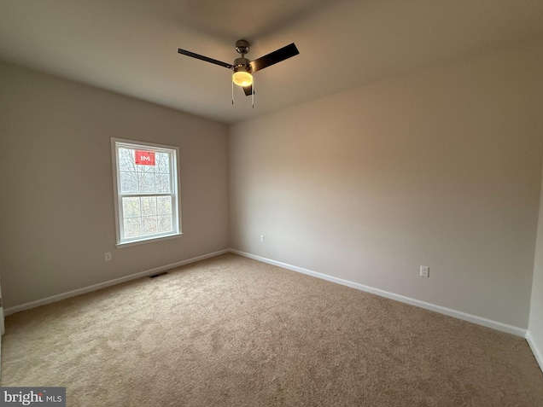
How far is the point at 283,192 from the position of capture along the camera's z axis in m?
3.81

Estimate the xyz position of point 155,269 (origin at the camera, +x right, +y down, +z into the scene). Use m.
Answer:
(-1.89, 1.07, 3.64)

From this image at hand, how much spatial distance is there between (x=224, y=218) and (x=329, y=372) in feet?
11.4

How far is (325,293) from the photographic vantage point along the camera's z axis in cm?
293

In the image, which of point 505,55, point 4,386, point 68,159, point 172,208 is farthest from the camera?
point 172,208

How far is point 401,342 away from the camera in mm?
1988

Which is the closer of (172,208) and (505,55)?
(505,55)

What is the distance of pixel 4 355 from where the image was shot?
183cm

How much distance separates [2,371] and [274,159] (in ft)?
11.9

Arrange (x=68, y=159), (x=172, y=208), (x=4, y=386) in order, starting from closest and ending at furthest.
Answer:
(x=4, y=386) < (x=68, y=159) < (x=172, y=208)

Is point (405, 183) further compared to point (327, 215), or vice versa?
point (327, 215)

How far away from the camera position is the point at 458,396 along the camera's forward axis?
1.48 metres

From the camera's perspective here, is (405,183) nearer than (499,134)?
No

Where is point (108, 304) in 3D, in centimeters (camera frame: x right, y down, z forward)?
(-195, 120, 266)

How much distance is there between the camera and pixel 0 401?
141 centimetres

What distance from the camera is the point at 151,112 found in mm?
3483

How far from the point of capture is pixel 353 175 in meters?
3.02

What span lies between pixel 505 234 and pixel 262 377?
8.30 ft

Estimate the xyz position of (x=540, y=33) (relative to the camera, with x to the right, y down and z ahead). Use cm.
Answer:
(224, -142, 185)

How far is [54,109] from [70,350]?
8.57 ft

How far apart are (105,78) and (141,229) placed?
2088mm

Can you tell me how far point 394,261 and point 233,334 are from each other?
205cm

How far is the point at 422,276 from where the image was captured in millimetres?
2548
